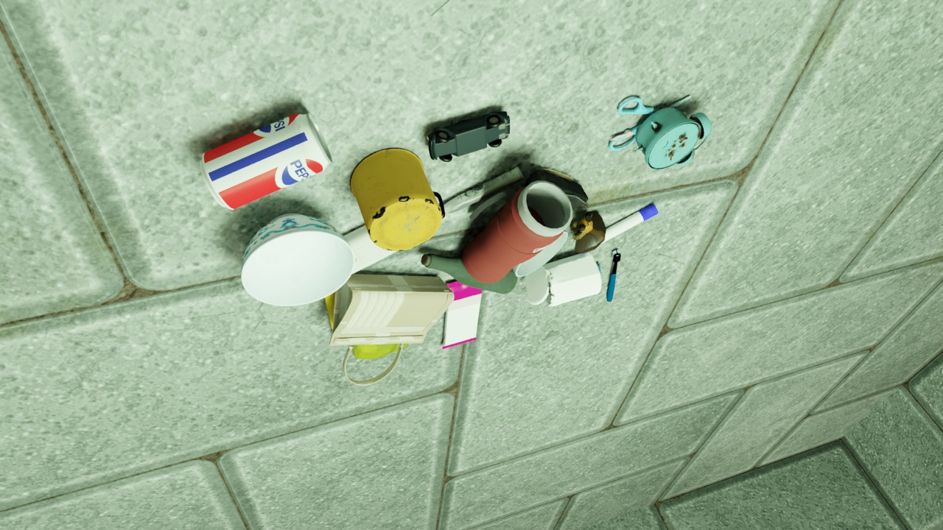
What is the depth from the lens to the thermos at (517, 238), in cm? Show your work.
Edge pixels: (470, 276), (563, 192)
True size across the view ≈ 18.1 cm
Size in the image = √((563 − 470)² + (276 − 192)²) = 125 px
Focal length ≈ 680 px
Distance = focal length × true size ÷ size in the image = 680 × 18.1 ÷ 125 = 98.5 cm
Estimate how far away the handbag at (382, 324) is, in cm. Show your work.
Edge pixels: (326, 301), (452, 301)
True size across the view ≈ 20.1 cm
Size in the image = 452 − 326 = 126 px
Distance = focal length × true size ÷ size in the image = 680 × 20.1 ÷ 126 = 108.5 cm
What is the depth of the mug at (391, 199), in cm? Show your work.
Edge pixels: (378, 150), (417, 246)
True size across the view ≈ 13.4 cm
Size in the image = √((417 − 378)² + (246 − 150)²) = 104 px
Distance = focal length × true size ÷ size in the image = 680 × 13.4 ÷ 104 = 87.6 cm
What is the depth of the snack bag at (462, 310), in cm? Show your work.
Edge pixels: (457, 281), (452, 347)
True size across the view ≈ 11.8 cm
Size in the image = √((457 − 452)² + (347 − 281)²) = 66 px
Distance = focal length × true size ÷ size in the image = 680 × 11.8 ÷ 66 = 121.6 cm
